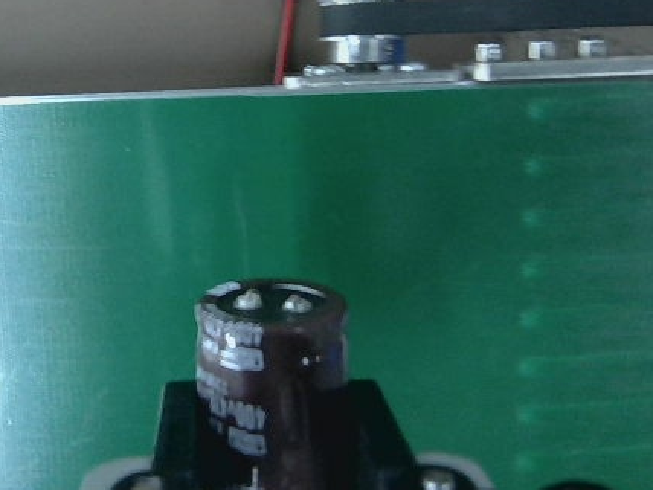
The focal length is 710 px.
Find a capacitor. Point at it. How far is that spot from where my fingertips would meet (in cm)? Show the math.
Where the fingertips would meet: pixel (270, 424), depth ~ 16.0 cm
Capacitor: pixel (276, 438), depth ~ 12.5 cm
Forward = object depth - fingertip depth = 12.5 - 16.0 = -3.5 cm
Right of the fingertips ~ -0.1 cm
Down from the fingertips ~ -1.0 cm
Straight-line distance = sqrt(forward**2 + right**2 + down**2) = sqrt((-3.5)**2 + (-0.1)**2 + (-1.0)**2) = 3.6 cm
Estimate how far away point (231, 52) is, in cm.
26.7
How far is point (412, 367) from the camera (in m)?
0.213
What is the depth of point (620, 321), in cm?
20.7
